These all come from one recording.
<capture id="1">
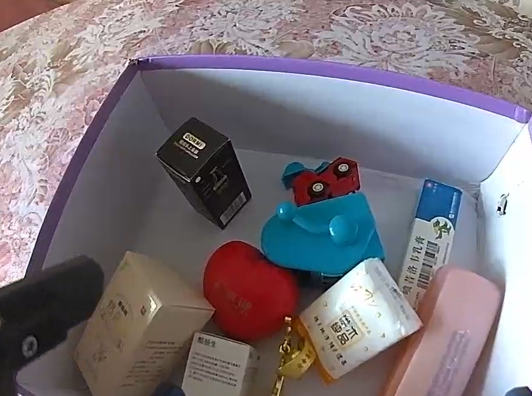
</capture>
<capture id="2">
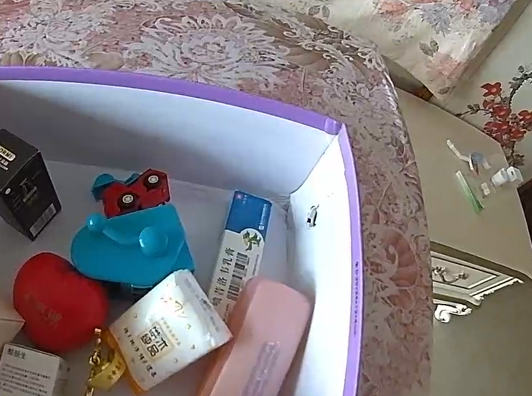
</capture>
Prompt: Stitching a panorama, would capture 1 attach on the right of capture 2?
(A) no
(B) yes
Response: (A)

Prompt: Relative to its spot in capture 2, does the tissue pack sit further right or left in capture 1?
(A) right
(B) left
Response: (A)

